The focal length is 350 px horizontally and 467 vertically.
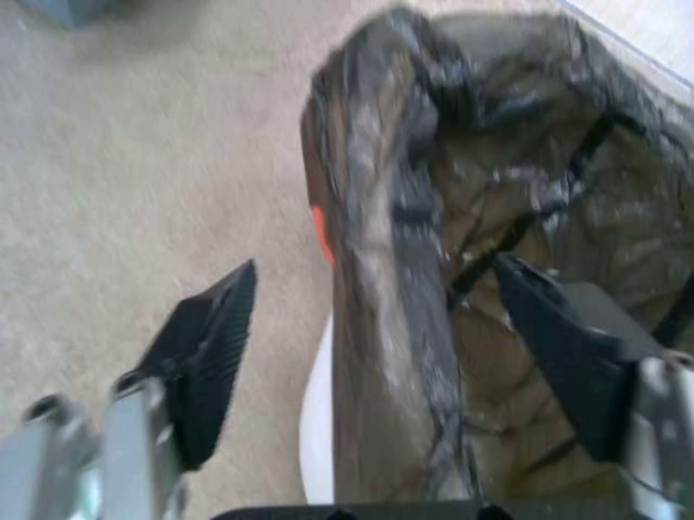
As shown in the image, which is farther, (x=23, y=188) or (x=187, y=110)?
(x=187, y=110)

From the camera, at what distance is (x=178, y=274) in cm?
36.2

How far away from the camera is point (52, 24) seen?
1.417 ft

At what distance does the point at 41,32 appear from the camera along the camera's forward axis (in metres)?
0.43

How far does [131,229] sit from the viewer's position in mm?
366

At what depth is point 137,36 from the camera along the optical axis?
0.47 meters

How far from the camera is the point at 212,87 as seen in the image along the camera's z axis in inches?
18.88

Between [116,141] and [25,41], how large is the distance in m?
0.15

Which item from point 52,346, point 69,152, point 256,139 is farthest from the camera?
point 256,139

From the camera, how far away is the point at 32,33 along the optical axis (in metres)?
0.42

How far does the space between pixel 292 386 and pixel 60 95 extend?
0.36 metres

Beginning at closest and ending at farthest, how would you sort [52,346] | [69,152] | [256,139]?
[52,346] < [69,152] < [256,139]

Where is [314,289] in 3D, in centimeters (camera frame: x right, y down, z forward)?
(-3.4, 1.8, 40.4)

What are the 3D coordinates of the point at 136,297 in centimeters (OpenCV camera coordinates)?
(-20.0, 2.1, 34.1)

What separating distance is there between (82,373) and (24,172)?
179 mm

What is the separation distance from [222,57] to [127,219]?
0.790ft

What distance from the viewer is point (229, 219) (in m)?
0.41

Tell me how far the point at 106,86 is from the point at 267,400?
0.35 meters

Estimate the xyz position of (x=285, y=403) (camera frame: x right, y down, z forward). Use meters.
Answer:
(-0.057, 0.098, 0.342)

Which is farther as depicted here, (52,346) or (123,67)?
(123,67)

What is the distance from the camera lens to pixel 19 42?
1.354 ft

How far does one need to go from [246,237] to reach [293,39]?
1.009 ft
